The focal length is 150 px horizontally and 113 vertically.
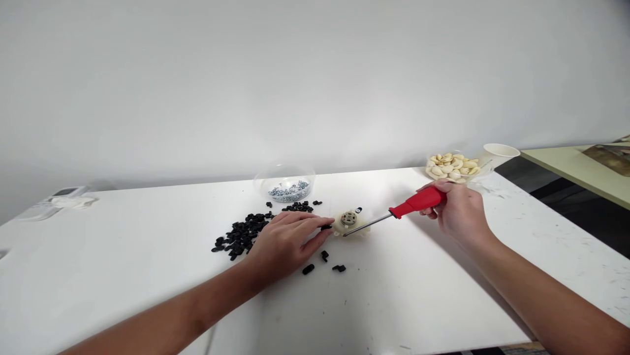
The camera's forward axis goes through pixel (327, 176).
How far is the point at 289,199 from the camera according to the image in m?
0.36

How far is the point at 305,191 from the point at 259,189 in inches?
4.91

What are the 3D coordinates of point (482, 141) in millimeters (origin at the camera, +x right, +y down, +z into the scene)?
(520, -156, 520)

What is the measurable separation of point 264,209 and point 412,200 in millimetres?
298

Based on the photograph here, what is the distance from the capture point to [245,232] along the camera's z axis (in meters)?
0.30

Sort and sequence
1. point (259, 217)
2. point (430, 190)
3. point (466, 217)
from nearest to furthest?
1. point (466, 217)
2. point (430, 190)
3. point (259, 217)

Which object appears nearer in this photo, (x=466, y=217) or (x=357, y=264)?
(x=466, y=217)

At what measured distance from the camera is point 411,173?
0.42 metres

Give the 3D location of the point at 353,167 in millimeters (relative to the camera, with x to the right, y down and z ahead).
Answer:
(84, -39, 507)

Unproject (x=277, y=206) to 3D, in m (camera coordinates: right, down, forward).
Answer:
(-0.115, 0.092, 0.355)

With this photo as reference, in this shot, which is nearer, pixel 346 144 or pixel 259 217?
pixel 259 217

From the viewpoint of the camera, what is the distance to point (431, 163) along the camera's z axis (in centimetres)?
39.8

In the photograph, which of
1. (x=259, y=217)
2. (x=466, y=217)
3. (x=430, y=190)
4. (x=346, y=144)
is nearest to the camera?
(x=466, y=217)

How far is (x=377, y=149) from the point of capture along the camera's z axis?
0.48m

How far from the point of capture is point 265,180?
42.2 cm

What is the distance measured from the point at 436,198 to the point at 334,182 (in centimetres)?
22.1

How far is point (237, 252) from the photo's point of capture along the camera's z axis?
0.909 feet

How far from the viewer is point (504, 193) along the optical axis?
365 mm

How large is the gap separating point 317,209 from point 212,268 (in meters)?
0.22

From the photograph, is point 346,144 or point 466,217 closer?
point 466,217

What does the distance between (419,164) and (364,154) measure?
0.23 meters

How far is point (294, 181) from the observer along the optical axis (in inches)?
16.15

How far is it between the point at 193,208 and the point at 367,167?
496mm
